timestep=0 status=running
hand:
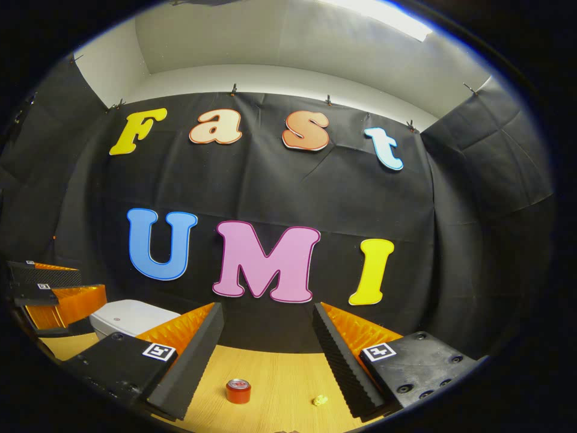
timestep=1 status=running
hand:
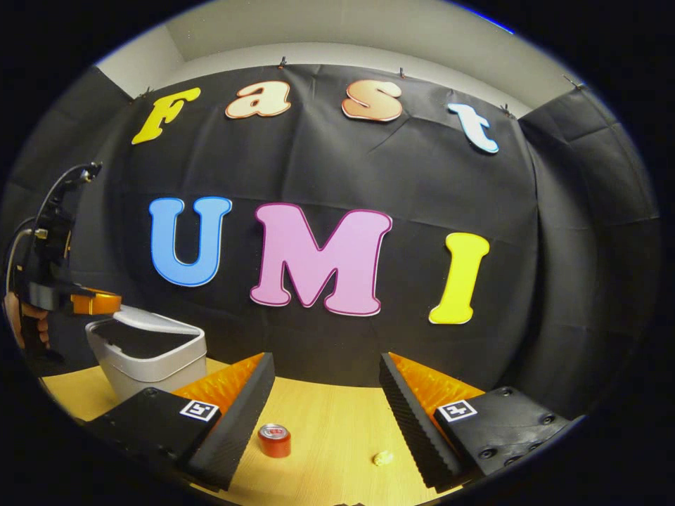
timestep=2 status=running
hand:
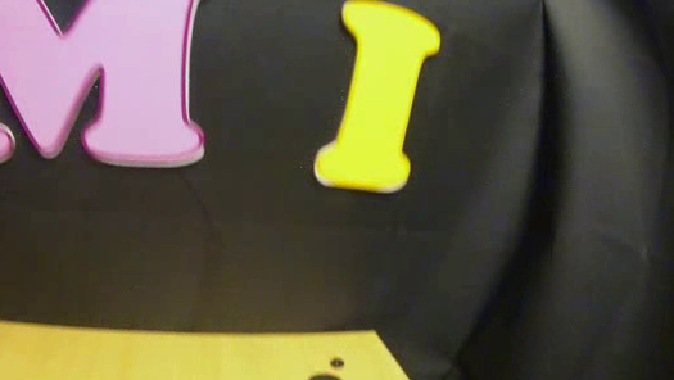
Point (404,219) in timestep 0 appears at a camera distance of 0.734 meters.
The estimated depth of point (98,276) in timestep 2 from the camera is 0.506 meters.
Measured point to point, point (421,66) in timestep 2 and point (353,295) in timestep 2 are 0.444 meters apart.
